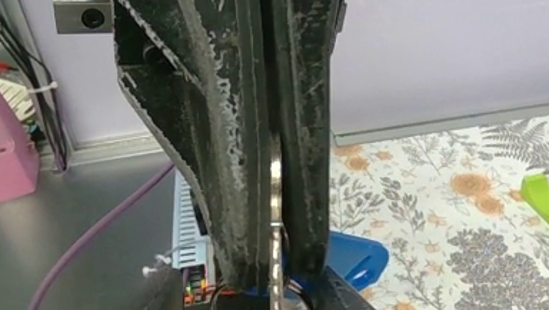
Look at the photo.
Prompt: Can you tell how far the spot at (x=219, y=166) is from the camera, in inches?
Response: 4 in

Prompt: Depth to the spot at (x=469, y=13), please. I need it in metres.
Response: 0.87 m

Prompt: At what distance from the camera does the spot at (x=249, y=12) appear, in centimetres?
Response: 12 cm

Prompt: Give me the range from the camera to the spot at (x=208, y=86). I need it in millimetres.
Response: 116 mm

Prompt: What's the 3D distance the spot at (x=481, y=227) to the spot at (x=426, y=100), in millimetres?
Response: 301 mm

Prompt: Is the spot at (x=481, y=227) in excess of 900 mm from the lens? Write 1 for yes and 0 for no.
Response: 0

